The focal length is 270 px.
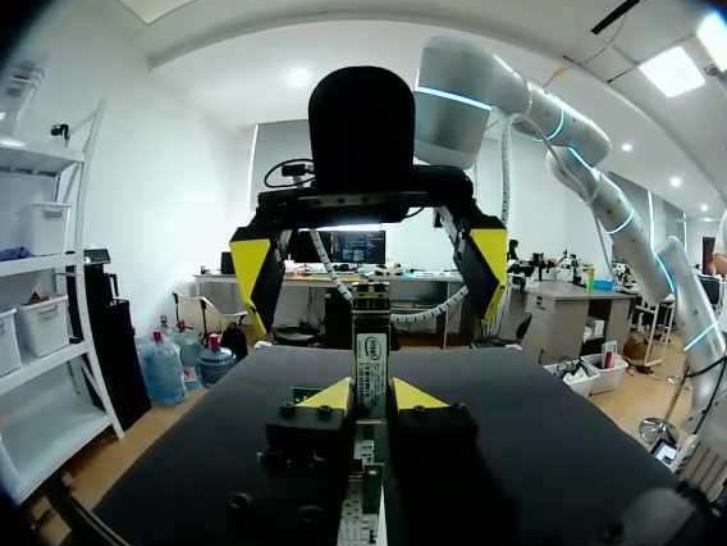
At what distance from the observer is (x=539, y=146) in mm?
2622

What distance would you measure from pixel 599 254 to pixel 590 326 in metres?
1.207

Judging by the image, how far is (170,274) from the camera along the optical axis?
2009 millimetres

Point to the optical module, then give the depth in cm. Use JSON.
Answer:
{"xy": [371, 356], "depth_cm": 10.1}

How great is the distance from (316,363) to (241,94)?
271.2cm

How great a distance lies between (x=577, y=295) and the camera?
153.0 centimetres

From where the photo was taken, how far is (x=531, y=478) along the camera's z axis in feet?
0.651

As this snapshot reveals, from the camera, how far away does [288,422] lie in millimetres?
69

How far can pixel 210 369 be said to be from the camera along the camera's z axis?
4.319 ft

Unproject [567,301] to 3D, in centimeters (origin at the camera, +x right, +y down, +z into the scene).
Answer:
(146.5, 20.0, 152.4)

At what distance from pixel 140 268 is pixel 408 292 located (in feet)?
8.558

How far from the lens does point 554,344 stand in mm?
1544

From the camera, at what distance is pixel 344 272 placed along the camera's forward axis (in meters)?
2.612

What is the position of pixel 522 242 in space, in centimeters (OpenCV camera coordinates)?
(186.0, -36.2, 274.8)

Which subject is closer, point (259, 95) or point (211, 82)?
point (211, 82)

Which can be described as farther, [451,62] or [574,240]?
[574,240]

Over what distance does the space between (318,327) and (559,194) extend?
3426mm

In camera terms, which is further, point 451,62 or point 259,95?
point 259,95
